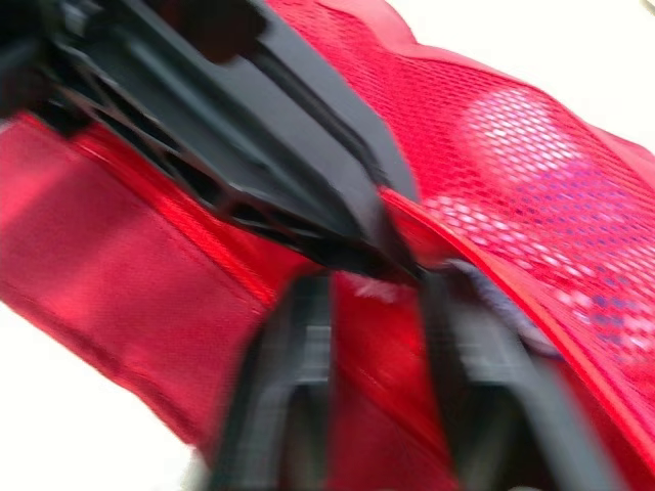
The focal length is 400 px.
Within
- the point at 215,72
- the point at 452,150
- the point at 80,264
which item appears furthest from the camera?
the point at 452,150

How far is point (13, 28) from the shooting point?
0.06 metres

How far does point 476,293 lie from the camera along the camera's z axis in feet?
0.23

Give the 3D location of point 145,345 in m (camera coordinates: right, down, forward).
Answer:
(-0.043, 0.023, 0.093)

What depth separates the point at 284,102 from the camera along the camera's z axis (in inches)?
2.84

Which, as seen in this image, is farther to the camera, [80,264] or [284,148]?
[80,264]

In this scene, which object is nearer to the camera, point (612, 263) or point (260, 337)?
point (260, 337)

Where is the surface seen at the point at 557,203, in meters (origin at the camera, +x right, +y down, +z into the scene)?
(0.067, -0.013, 0.116)

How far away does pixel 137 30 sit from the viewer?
0.07 metres

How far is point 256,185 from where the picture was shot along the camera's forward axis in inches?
2.82

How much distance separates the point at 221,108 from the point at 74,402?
0.08 meters

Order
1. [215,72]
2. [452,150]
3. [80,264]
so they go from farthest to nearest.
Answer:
[452,150]
[80,264]
[215,72]

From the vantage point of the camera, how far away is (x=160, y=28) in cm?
6.6

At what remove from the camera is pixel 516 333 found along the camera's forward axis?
0.06m

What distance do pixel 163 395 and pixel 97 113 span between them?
0.213ft

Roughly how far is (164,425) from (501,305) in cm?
7.9

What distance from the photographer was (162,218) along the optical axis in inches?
4.14

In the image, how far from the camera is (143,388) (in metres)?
0.09

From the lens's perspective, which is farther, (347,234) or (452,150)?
(452,150)

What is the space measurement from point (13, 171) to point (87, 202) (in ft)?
0.06

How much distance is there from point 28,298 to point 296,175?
0.07 m

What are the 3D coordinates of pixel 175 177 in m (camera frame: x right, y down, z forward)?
(-0.031, -0.014, 0.080)

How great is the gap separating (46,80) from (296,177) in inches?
2.00
